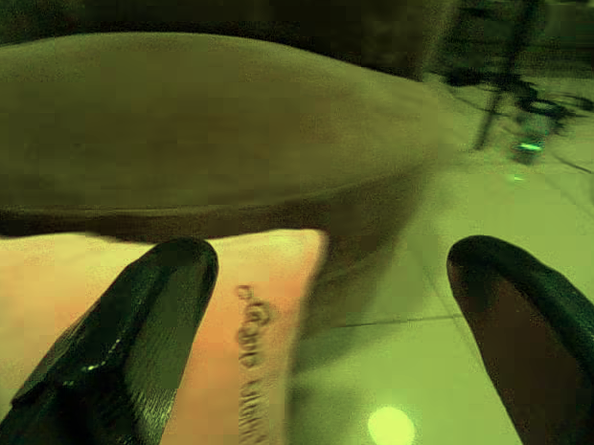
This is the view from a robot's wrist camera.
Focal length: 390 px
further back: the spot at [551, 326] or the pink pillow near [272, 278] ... the pink pillow near [272, 278]
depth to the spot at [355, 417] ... 569 mm
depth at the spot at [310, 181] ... 387 mm
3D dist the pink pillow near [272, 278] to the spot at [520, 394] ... 241 mm
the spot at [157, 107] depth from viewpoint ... 374 mm
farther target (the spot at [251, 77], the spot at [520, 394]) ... the spot at [251, 77]
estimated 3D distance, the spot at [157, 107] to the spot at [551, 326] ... 377 mm
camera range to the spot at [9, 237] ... 351 mm
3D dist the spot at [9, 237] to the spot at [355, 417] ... 485 mm
